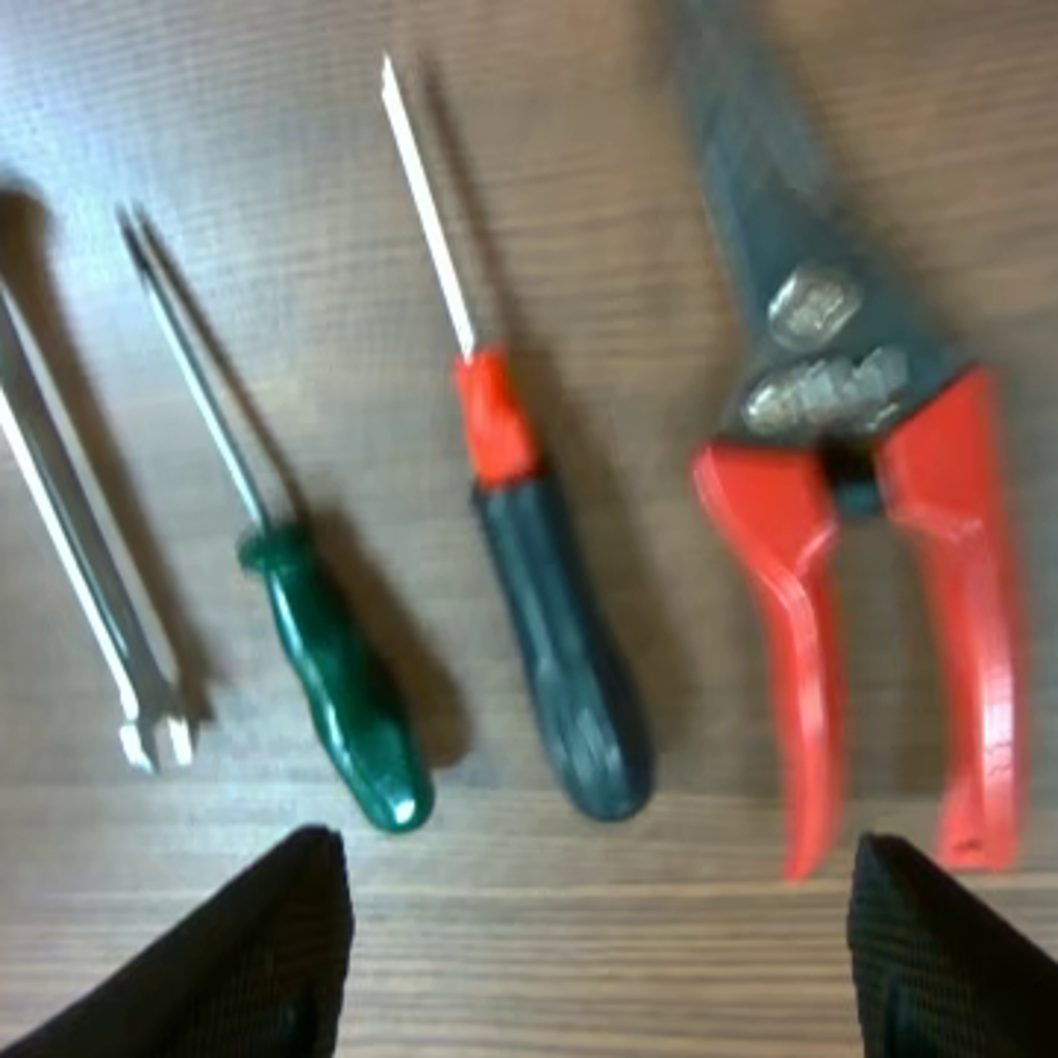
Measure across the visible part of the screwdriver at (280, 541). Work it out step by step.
Physical span ≈ 13.7 cm
Edge pixels: (131, 210), (410, 829)
Span in the image = √((410 − 131)² + (829 − 210)²) = 679 px
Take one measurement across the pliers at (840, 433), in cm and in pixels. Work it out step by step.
Physical span ≈ 4.9 cm
Edge pixels: (700, 450), (995, 415)
Span in the image = √((995 − 700)² + (450 − 415)²) = 297 px
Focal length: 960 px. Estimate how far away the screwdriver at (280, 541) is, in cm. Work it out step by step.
Distance = focal length × physical span ÷ span in the image = 960 × 13.7 ÷ 679 = 19.4 cm
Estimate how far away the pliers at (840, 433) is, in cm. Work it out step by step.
Distance = focal length × physical span ÷ span in the image = 960 × 4.9 ÷ 297 = 15.8 cm
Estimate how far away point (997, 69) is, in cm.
14.8
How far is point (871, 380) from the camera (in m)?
0.16
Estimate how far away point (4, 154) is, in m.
0.18
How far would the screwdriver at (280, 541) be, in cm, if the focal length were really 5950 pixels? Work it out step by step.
Distance = focal length × physical span ÷ span in the image = 5950 × 13.7 ÷ 679 = 120.1 cm
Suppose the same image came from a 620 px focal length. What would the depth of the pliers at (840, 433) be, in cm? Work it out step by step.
Distance = focal length × physical span ÷ span in the image = 620 × 4.9 ÷ 297 = 10.2 cm
